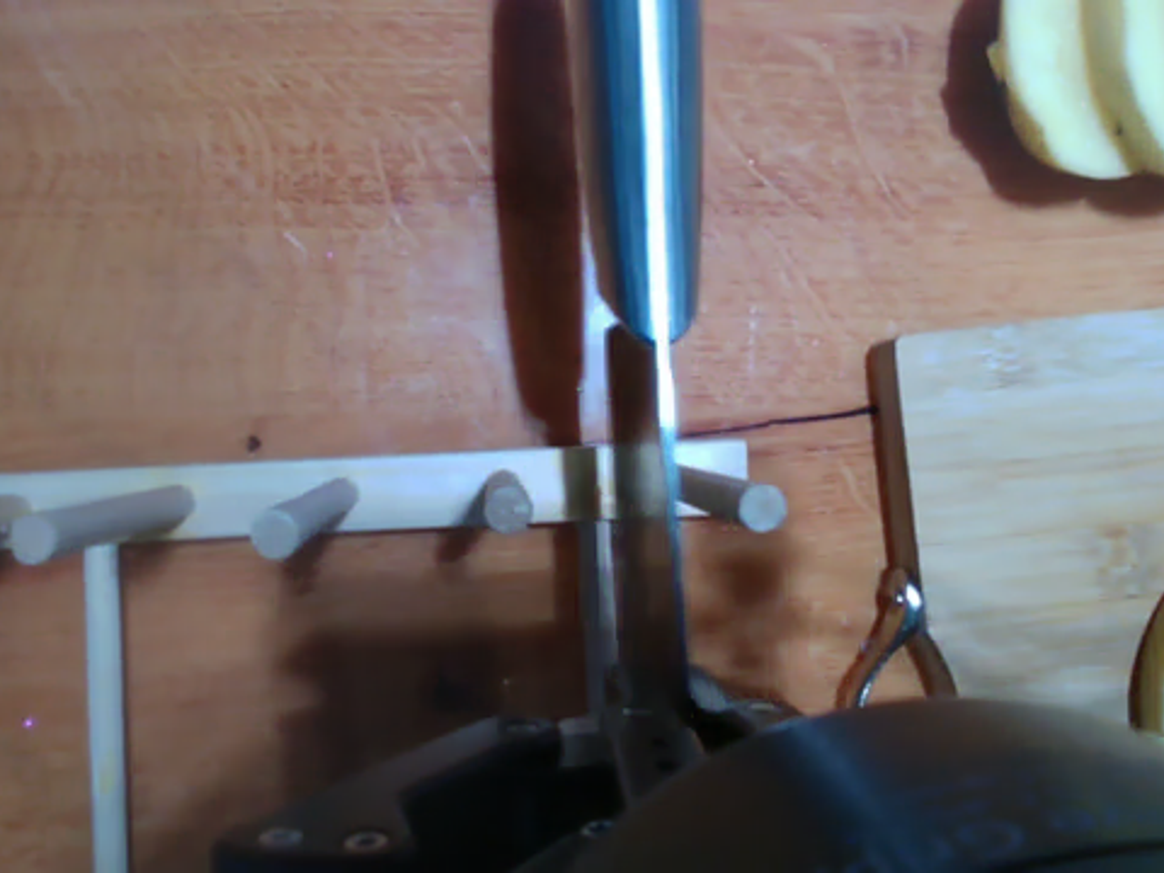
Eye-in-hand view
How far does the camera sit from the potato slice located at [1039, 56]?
27.5 centimeters

